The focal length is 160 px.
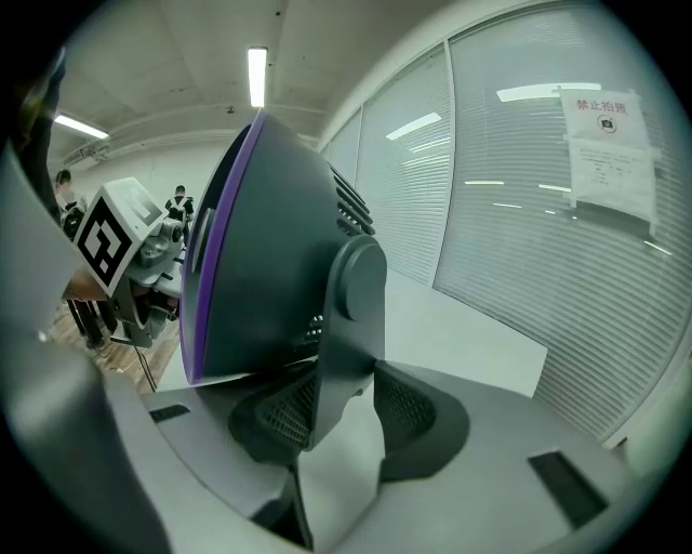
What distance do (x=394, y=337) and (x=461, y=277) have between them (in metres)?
0.53

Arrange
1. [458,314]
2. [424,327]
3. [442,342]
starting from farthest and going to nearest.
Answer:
[458,314], [424,327], [442,342]

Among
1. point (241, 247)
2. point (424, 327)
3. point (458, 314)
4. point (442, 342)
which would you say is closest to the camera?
point (241, 247)

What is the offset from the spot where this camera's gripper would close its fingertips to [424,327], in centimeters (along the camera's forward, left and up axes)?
(35.9, -23.6, -8.5)

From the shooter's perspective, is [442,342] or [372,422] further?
[442,342]

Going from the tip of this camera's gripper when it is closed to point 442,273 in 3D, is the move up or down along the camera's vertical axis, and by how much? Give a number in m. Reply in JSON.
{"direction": "up", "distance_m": 0.100}

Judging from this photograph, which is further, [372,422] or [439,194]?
[439,194]

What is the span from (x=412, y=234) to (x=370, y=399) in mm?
932

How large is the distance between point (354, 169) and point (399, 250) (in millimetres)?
1146

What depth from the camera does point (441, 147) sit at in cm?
66.7

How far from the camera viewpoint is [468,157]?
0.56 metres

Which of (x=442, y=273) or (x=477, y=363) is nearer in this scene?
(x=477, y=363)

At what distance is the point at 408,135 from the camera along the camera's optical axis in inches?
33.59

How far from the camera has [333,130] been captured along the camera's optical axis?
6.564ft

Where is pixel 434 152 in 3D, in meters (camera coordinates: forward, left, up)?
(0.715, -0.475, 0.730)

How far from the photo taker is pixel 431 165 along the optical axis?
0.75 meters

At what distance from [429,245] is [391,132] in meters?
0.97

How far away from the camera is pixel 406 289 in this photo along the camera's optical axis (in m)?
0.77

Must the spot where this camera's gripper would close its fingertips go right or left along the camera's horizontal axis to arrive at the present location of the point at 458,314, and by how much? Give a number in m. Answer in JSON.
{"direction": "right", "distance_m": 0.424}

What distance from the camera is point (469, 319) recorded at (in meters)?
0.52

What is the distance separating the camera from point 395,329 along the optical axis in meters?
0.45

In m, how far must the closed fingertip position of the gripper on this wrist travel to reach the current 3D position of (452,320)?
0.55

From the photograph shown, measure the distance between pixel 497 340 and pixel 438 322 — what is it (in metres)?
0.21

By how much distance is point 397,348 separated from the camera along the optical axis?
0.37m

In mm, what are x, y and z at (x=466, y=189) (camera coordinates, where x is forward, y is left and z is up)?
(612, -549, 433)

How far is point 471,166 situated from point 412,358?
857 mm

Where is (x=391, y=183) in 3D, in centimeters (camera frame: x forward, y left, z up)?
(106.8, -31.0, 71.9)
